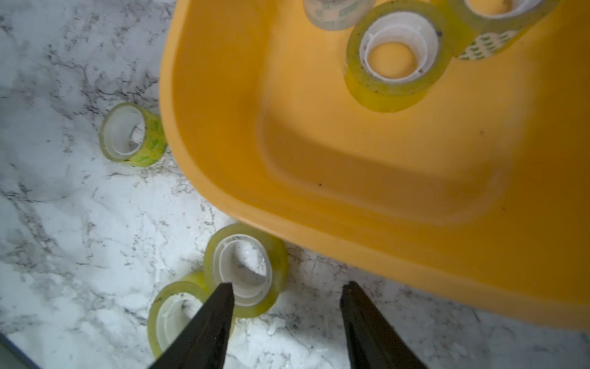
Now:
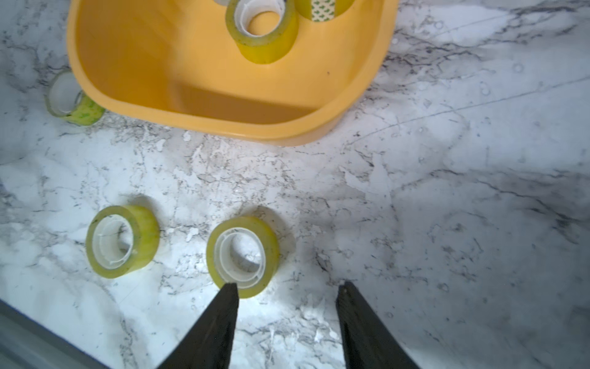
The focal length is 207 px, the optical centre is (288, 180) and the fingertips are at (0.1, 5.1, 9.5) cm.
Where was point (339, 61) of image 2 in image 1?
[503, 119]
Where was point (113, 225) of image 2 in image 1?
[178, 303]
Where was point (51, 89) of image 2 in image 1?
[106, 124]
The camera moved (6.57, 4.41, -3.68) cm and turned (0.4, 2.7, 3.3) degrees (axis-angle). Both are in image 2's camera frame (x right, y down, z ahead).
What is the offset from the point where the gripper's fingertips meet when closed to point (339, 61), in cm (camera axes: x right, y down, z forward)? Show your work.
Same point in image 1: (503, 119)
Lens distortion: small
Without the rotation = (503, 119) rotated by (-0.4, -2.7, -3.3) degrees = (480, 112)
Parallax in x = 480 - 339 = 141 px
Pixels from centre = 480 - 288 = 192 px
Depth = (focal length · move right - pixels from centre · move ahead) / parallax = (207 · 6.57 - 192 · (-3.68)) / 141 = (1359.99 - (-706.56)) / 141 = 2066.55 / 141 = 14.7 cm
Right of the camera ≈ 3.6 cm
Down from the camera ≈ -7.9 cm
From the fingertips = (right, down, depth) - fingertips = (3.6, -7.9, 14.7) - (0.1, 5.1, 9.5) = (3.5, -13.0, 5.2) cm
Between the fingers? no
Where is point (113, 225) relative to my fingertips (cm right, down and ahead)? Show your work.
Same point in image 1: (178, 303)
Lens distortion: small
Without the rotation = (178, 303) rotated by (-0.4, -2.7, -3.3) degrees = (172, 315)
Parallax in y = 315 - 225 = 90 px
Pixels from centre = 315 - 180 = 135 px
Depth = (focal length · move down - pixels from centre · move ahead) / parallax = (207 · 4.41 - 135 · (-3.68)) / 90 = (912.87 - (-496.8)) / 90 = 1409.67 / 90 = 15.7 cm
Right of the camera ≈ -13.3 cm
Down from the camera ≈ 3.2 cm
From the fingertips = (right, down, depth) - fingertips = (-13.3, 3.2, 15.7) - (0.1, 5.1, 9.5) = (-13.4, -1.9, 6.2) cm
Between the fingers? no
